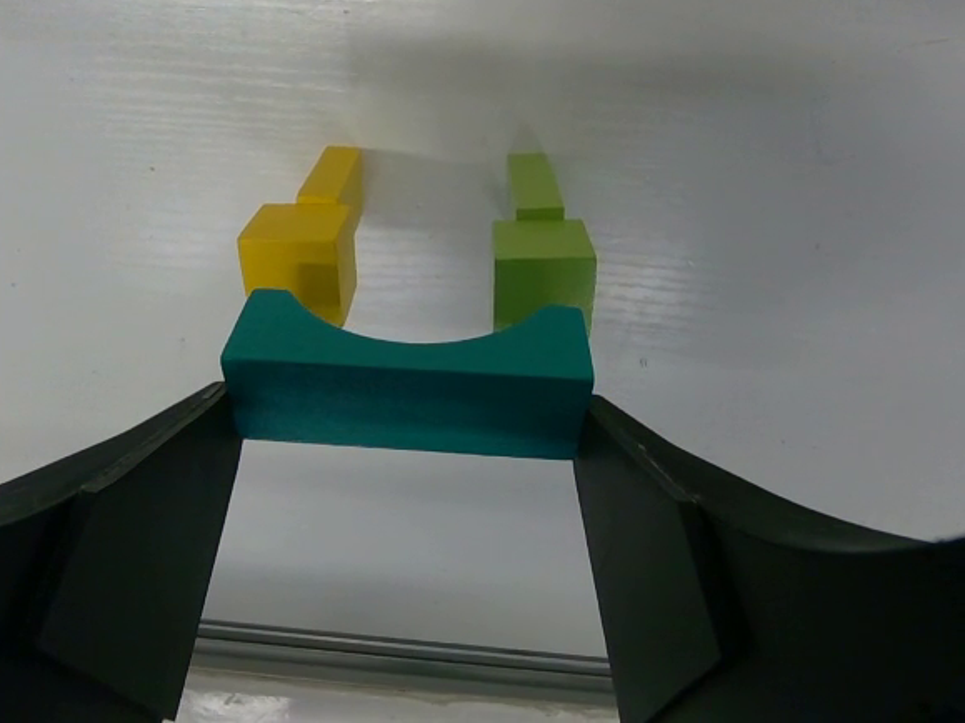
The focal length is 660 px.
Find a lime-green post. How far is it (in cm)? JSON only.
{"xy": [545, 267], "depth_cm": 15.8}
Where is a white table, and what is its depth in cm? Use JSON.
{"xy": [82, 107], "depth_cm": 22.0}
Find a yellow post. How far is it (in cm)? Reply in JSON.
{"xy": [297, 249], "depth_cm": 16.1}
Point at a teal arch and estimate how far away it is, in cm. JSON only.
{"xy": [407, 393], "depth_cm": 13.6}
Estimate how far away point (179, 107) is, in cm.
21.8
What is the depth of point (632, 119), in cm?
21.1
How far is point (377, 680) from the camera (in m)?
0.37
